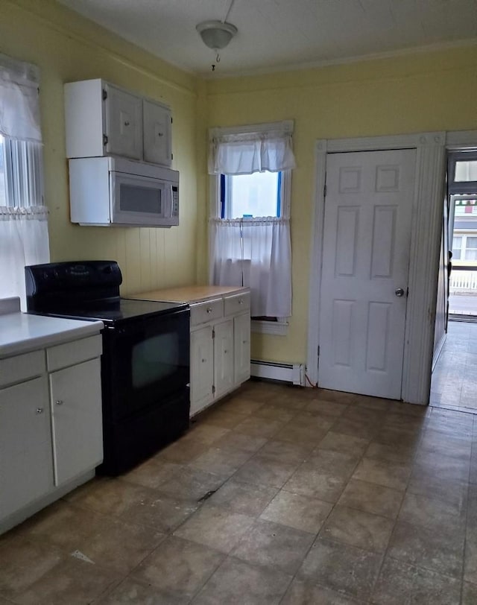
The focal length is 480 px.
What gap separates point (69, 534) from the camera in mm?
2084

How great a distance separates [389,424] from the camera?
11.0ft

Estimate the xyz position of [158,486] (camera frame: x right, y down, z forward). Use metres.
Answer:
(-0.42, 0.95, 2.49)

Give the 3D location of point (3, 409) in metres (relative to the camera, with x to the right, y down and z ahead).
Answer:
(-0.95, 0.43, 1.94)

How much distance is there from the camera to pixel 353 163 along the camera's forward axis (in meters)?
3.74

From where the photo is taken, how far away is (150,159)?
313 centimetres

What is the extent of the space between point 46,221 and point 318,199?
6.91 ft

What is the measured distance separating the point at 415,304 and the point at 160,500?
2.36m

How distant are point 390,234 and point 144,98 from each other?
6.62ft

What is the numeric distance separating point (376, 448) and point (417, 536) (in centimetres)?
88

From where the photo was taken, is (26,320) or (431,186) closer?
(26,320)

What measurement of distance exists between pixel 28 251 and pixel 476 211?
9.62 metres

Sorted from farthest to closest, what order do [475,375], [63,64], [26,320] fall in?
[475,375], [63,64], [26,320]

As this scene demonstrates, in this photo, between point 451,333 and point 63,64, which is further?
point 451,333

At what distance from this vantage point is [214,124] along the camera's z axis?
4.15 meters

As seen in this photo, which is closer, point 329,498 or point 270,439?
point 329,498

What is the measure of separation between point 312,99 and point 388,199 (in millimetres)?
1001

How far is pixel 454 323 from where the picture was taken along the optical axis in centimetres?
739

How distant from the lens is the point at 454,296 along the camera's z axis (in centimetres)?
950

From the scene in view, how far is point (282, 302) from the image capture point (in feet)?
13.3

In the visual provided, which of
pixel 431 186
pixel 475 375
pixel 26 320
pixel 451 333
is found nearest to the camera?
pixel 26 320

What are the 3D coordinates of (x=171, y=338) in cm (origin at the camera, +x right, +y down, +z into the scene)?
(-41, 22, 292)

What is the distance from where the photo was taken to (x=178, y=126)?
394 cm
